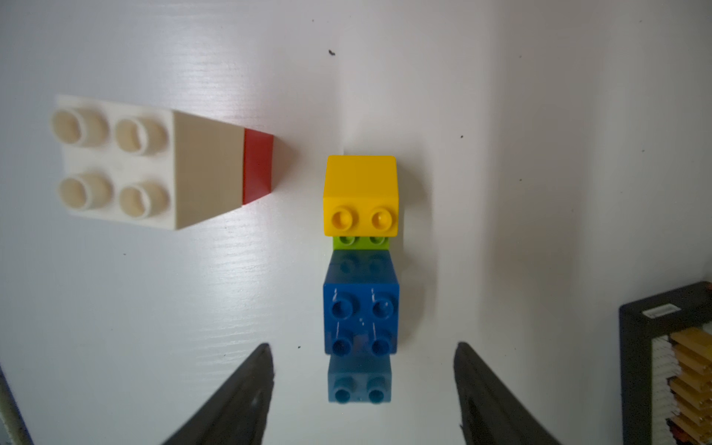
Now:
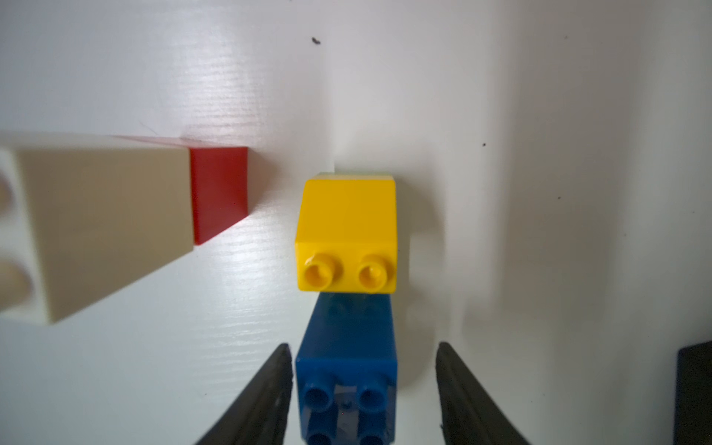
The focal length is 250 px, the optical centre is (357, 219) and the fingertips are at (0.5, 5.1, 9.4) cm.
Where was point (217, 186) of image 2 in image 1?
[255, 162]
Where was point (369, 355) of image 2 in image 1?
[378, 282]
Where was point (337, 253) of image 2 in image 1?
[354, 205]
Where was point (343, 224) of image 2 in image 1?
[356, 186]
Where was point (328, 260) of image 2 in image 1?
[347, 210]
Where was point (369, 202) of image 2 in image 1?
[375, 172]
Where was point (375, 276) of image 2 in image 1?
[382, 223]
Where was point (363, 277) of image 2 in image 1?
[374, 221]
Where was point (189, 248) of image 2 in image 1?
[238, 204]
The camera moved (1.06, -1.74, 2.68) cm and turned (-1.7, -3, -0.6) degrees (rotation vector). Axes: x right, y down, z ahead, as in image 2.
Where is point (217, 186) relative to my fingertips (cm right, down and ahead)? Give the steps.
Match in image 1: (255, 162)
Lens distortion: small
Corrected for the turn = (255, 162) rotated by (1.7, 3, 0.6) degrees = (270, 154)
Disparity in x = 270 - 217 = 53 px
Pixels from centre = 270 - 357 = -87 px
Depth = (focal length * move right - pixels from centre * move ahead) / disparity = (250 * 1.06 - (-87) * 2.68) / 53 = (265 - (-233.16)) / 53 = 498.16 / 53 = 9.4 cm
Right of the camera = (x - centre x) * depth / focal length = (217 - 357) * 9.4 / 250 = -5.3 cm
Down from the camera = (y - centre y) * depth / focal length = (186 - 219) * 9.4 / 250 = -1.2 cm
Offset = (right, down, depth) - fingertips = (-5.3, -1.2, 9.4) - (0.5, 5.1, 9.4) = (-5.8, -6.3, 0.0) cm
Is that point where the fingertips would close? no
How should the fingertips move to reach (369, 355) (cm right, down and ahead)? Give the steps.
Match in image 1: (378, 282)
Lens distortion: small
Corrected for the turn = (378, 282) rotated by (1.7, 3, 0.6) degrees = (390, 275)
Disparity in y = 275 - 355 = -80 px
Pixels from centre = 275 - 219 = 56 px
Depth = (focal length * move down - pixels from centre * move ahead) / disparity = (250 * (-1.74) - 56 * 2.68) / (-80) = (-435 - 150.08) / (-80) = -585.08 / (-80) = 7.3 cm
Right of the camera ≈ 0.3 cm
Down from the camera ≈ 3.7 cm
Offset = (right, down, depth) - fingertips = (0.3, 3.7, 7.3) - (0.5, 5.1, 9.4) = (-0.2, -1.4, -2.1) cm
Is that point where the fingertips would close? no
